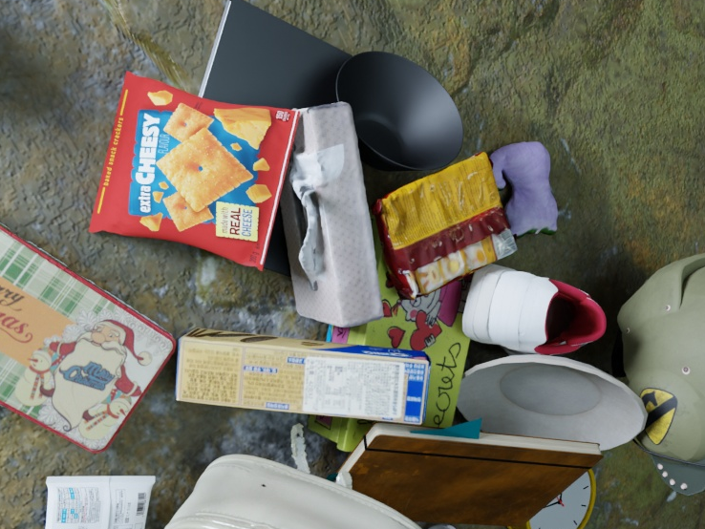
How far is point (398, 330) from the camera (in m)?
0.785
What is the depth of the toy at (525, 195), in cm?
91.3
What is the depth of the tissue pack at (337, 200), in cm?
73.2
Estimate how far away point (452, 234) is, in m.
0.748
